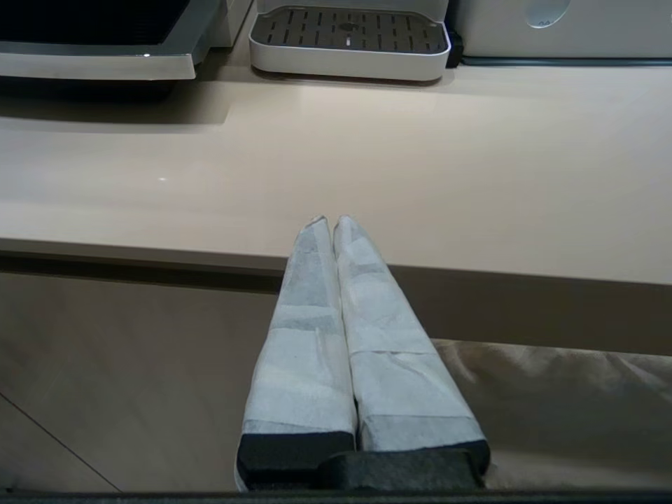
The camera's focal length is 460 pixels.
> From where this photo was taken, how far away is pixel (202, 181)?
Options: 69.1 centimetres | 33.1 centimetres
33.1 centimetres
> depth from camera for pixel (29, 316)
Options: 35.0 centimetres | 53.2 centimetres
35.0 centimetres
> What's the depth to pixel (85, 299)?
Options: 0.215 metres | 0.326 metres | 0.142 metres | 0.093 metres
0.326 metres
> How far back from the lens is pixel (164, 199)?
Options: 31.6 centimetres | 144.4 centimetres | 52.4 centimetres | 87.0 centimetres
31.6 centimetres
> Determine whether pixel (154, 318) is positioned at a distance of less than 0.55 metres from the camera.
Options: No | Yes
Yes
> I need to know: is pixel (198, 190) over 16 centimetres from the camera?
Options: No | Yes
Yes
